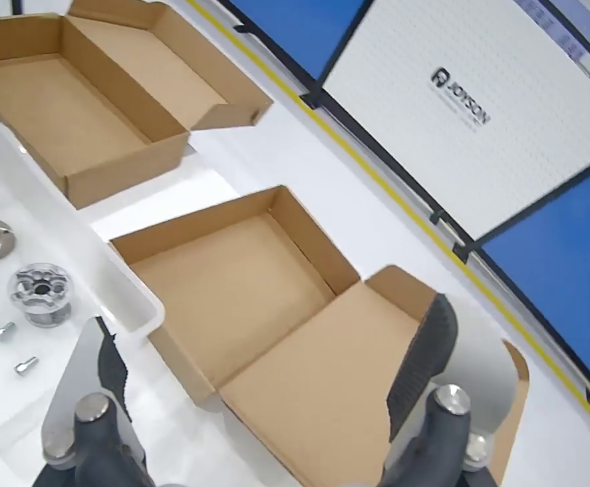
the toothed hub located at (42,293) camera distance	1.0 ft
sensor-to-point (476,231) distance	6.3 ft
Euclidean distance point (286,416) to the toothed hub located at (42,293)	0.9 ft
lens-to-point (286,416) distance	1.0 ft
point (255,161) distance from lens	5.6 ft
point (489,214) camera depth	6.1 ft
